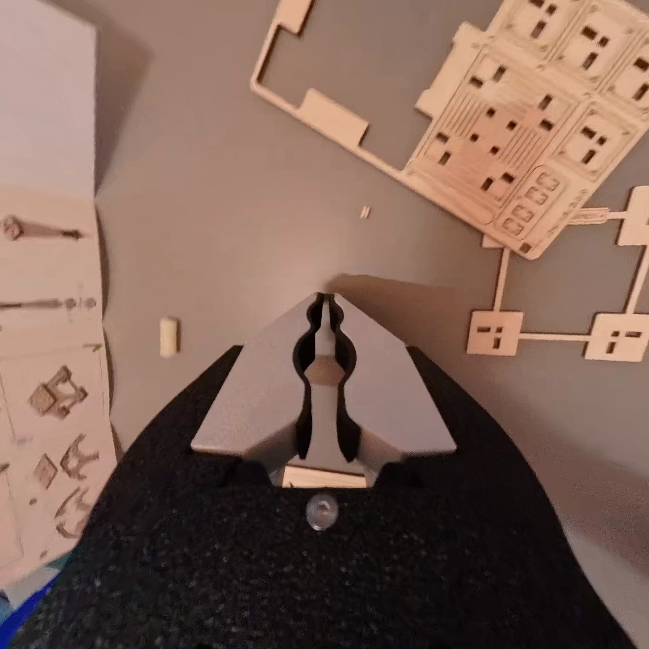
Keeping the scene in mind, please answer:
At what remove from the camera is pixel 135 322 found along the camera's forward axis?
19.6 centimetres

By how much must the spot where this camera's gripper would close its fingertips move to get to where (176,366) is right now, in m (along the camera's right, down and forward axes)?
(-0.110, 0.046, 0.049)

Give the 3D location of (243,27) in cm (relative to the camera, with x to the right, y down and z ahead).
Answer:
(-3.9, -14.4, 13.2)

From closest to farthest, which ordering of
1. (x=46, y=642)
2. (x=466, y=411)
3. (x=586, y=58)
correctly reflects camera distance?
(x=46, y=642) < (x=466, y=411) < (x=586, y=58)

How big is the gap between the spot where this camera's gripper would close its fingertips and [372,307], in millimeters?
31

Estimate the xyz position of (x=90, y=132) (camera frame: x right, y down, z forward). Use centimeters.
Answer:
(-12.5, -10.3, 14.6)

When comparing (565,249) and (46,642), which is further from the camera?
(565,249)

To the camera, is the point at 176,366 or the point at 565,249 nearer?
the point at 565,249

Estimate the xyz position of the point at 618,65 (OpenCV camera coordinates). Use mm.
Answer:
(120, -106, 111)

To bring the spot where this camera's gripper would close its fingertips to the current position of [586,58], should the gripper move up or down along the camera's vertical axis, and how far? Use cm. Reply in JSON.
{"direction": "up", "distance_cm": 9.5}

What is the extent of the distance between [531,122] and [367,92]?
76mm

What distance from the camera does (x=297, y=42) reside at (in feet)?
0.427

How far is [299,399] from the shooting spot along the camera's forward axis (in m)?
0.077

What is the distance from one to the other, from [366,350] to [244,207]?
0.117 metres

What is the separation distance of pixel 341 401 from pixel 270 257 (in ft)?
0.373

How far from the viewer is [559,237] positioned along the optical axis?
0.444 feet

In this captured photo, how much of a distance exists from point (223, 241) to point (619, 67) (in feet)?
0.650

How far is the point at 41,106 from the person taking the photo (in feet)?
0.425

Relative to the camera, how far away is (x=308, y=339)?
0.335 ft

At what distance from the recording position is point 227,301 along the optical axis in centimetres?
17.8

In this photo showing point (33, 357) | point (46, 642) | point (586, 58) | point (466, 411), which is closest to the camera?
point (46, 642)

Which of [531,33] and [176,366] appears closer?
[531,33]

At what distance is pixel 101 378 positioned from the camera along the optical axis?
0.207 meters

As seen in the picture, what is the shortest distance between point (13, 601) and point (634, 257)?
70.6 cm

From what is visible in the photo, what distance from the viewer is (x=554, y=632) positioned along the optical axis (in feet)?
0.124

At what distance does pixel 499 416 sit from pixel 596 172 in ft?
0.440

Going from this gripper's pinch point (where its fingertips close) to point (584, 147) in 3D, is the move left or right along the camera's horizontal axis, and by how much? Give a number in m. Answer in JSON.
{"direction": "right", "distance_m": 0.115}
